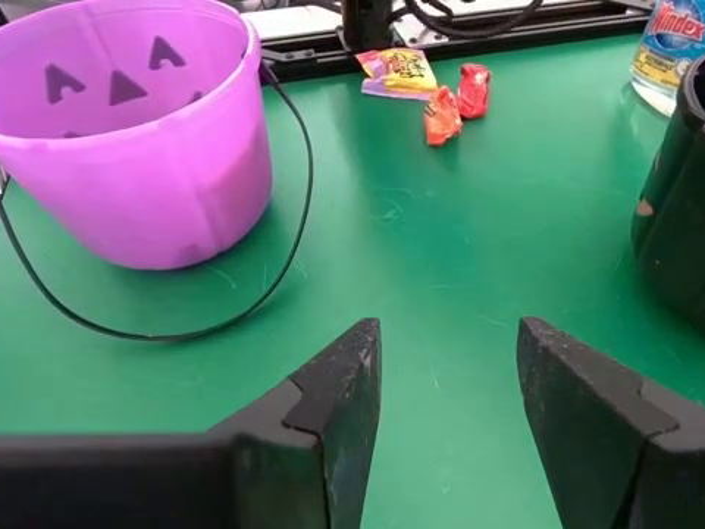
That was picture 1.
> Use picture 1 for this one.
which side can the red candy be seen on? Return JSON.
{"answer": "right"}
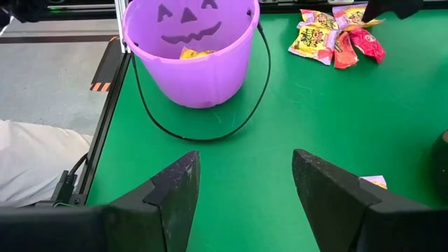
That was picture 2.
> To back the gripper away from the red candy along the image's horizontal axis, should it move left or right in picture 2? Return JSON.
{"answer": "left"}
